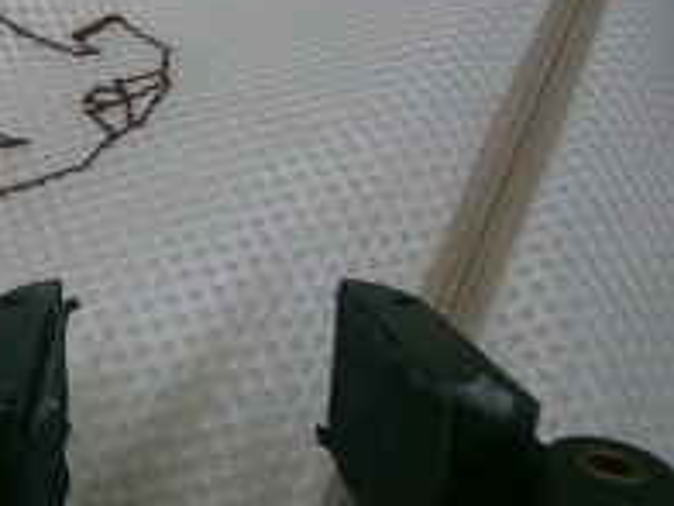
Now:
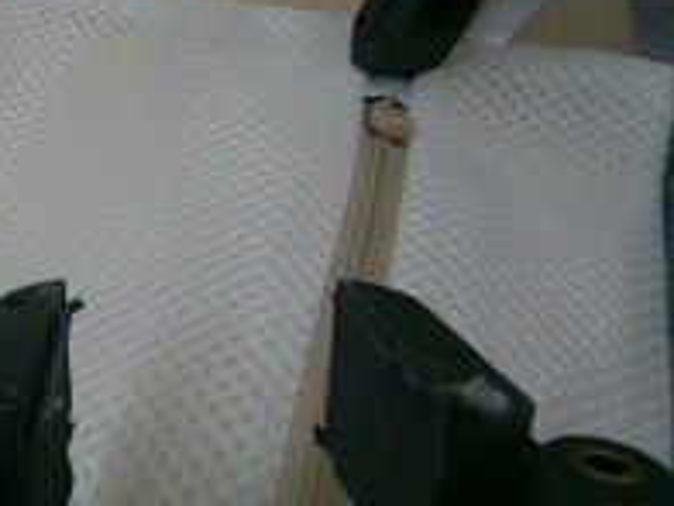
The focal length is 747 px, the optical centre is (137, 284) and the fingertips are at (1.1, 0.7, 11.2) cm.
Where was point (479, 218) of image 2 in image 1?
[672, 44]
